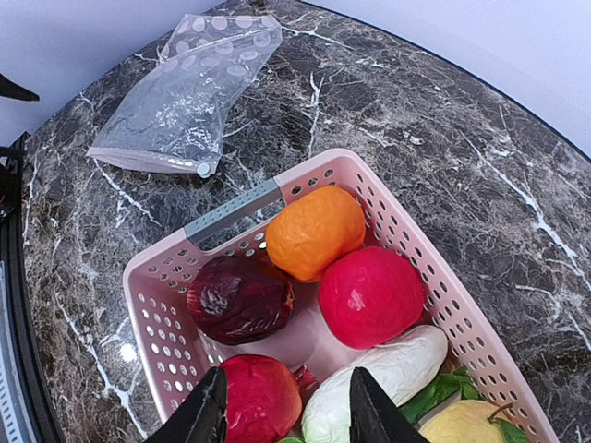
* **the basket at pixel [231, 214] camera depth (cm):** 23.5
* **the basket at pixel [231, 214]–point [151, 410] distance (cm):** 20.5
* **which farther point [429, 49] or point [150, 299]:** point [429, 49]
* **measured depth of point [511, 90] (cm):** 35.4
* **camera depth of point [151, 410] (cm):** 24.6
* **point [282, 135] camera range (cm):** 37.8
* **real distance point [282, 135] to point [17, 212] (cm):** 51.1
